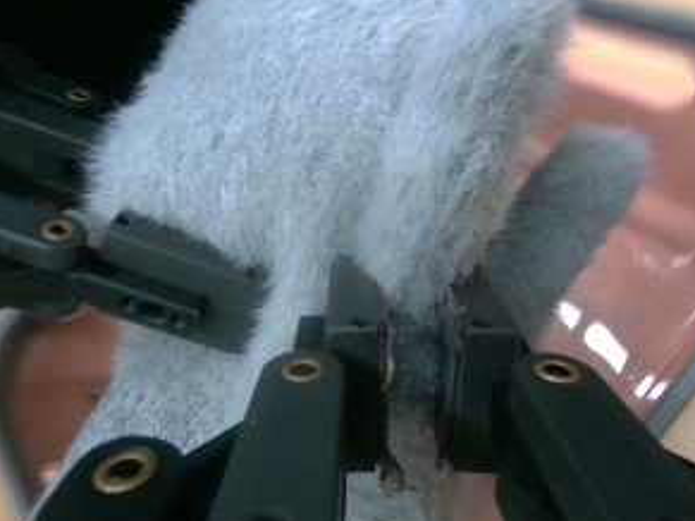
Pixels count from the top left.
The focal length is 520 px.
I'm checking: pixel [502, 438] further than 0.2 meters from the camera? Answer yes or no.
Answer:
No.
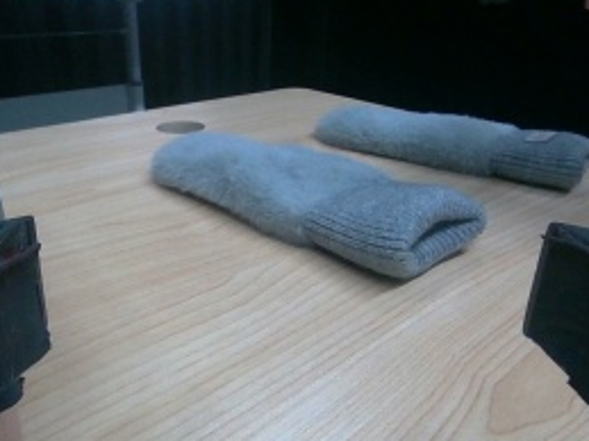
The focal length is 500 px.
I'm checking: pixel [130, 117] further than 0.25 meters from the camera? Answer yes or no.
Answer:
Yes.
